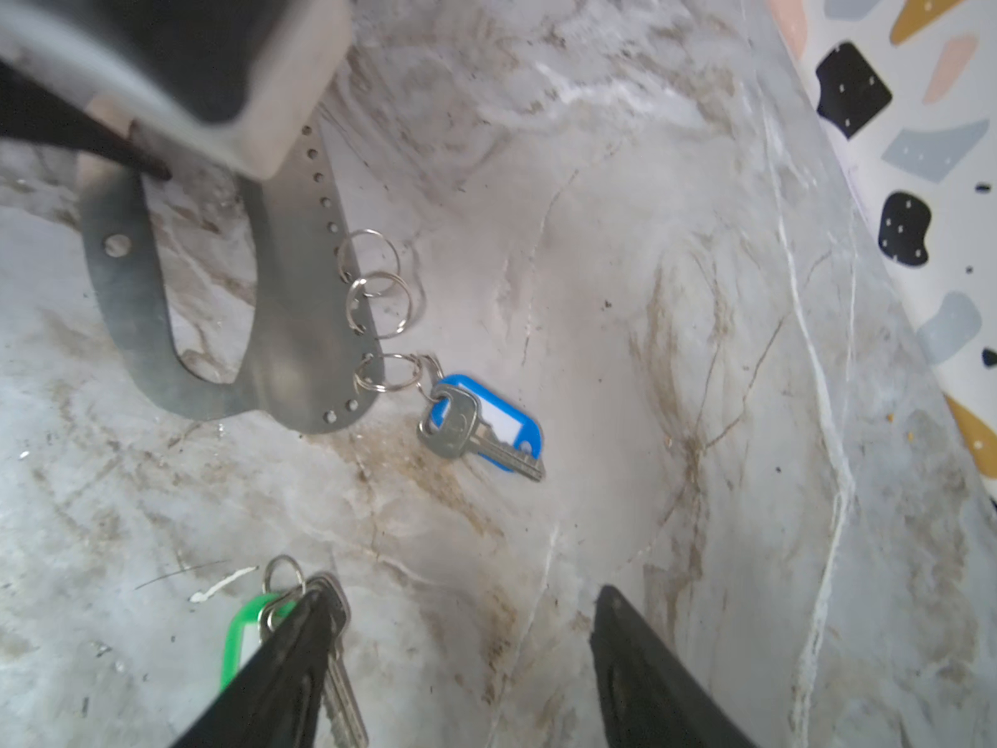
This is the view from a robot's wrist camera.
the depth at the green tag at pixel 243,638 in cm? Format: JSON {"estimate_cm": 12.7}
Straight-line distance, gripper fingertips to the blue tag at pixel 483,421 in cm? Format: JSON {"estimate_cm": 7.6}
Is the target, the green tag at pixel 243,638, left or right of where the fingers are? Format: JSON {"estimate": "left"}
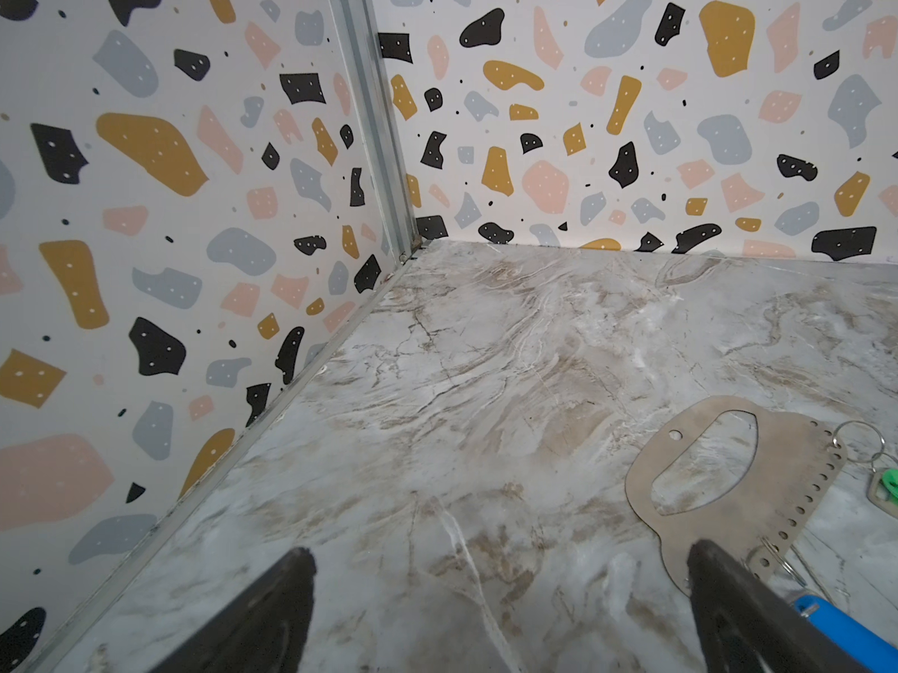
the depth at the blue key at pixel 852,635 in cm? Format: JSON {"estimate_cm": 15.9}
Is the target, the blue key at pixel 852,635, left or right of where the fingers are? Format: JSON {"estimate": "right"}
